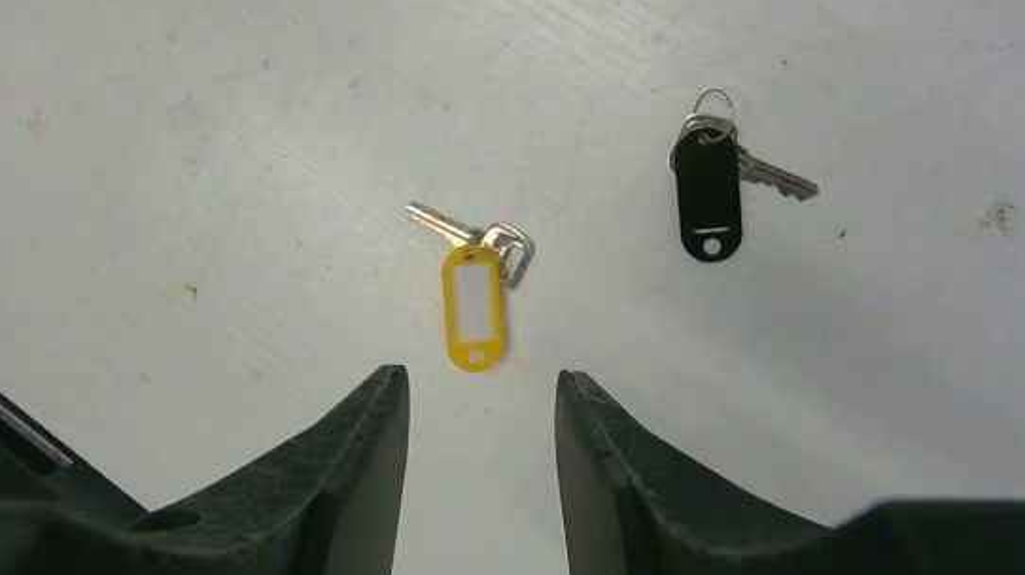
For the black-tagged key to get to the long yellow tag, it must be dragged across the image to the left.
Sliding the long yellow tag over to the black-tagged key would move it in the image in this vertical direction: up.
